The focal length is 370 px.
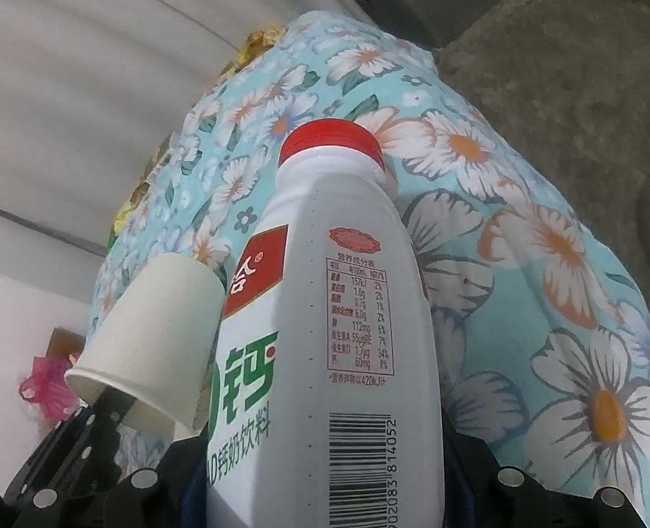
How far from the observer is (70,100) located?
31.49 inches

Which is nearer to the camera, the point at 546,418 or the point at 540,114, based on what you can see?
the point at 546,418

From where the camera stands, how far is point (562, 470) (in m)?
0.080

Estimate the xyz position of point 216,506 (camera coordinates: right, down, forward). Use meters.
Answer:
(-0.028, 0.060, 0.075)

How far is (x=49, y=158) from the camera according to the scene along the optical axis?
0.862 m

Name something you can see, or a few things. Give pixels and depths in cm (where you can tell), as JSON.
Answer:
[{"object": "cup", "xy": [151, 355]}, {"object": "white milk-drink bottle", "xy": [323, 402], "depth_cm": 8.0}]

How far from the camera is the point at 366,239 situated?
11.2cm

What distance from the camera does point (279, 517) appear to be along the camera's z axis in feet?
0.215

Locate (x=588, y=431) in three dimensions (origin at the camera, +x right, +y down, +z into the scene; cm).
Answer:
(8.2, 4.8, 8.3)

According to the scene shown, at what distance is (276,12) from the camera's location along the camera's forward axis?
0.937 metres

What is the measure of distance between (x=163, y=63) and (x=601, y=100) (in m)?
1.112

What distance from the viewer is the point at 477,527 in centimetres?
6.1

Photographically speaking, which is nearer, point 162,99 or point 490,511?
point 490,511

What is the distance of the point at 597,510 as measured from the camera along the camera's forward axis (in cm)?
5.3

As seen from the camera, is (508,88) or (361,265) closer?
(361,265)

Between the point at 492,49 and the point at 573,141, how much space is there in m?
0.417

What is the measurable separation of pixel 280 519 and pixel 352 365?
40 mm
